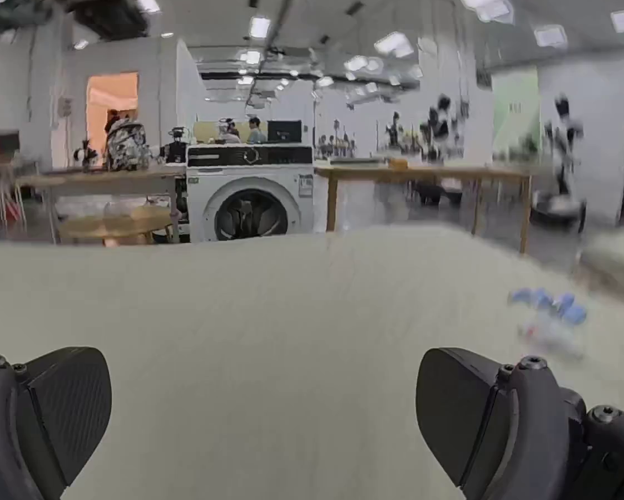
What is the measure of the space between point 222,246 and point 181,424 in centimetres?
62.9

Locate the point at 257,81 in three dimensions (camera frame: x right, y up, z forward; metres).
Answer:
(-1.363, 4.494, 7.533)

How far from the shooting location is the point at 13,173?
10.735 feet

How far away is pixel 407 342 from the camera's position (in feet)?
1.560

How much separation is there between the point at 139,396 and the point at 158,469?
11.5cm

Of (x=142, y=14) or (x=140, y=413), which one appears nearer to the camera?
(x=140, y=413)

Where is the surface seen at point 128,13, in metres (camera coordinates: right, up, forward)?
(-3.030, 3.978, 3.687)

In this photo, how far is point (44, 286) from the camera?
0.542 meters

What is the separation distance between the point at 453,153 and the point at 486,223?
3.774ft

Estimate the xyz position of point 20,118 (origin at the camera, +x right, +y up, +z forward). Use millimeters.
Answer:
(-5355, 2257, 3745)

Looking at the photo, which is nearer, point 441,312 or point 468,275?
point 441,312

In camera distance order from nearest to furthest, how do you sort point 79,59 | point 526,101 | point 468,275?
point 468,275 → point 526,101 → point 79,59

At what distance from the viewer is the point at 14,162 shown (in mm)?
3165

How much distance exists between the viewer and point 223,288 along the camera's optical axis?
64.0 centimetres

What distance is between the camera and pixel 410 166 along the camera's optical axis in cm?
159.5

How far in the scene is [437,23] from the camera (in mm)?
5274

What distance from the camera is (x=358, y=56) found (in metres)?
7.630

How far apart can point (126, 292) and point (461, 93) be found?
23.625 feet

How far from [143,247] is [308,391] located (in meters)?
0.707

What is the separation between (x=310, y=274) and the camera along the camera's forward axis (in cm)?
71.4

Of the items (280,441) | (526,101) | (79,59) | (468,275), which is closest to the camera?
(280,441)

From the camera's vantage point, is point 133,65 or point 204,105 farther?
point 204,105

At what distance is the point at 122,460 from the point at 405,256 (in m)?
0.749
